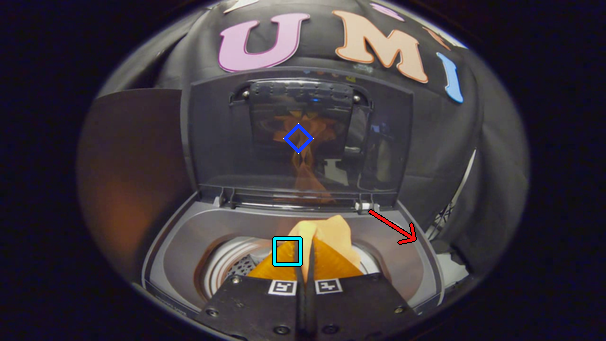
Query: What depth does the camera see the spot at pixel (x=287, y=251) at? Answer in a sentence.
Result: The spot at pixel (x=287, y=251) sits about 11.1 cm away.
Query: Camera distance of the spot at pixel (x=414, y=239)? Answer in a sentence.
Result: I'd say 15.5 cm.
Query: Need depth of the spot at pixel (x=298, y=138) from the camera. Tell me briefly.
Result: Close to 19.6 cm.
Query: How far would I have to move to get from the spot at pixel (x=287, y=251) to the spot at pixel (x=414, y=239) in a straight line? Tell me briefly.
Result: About 16.9 cm.
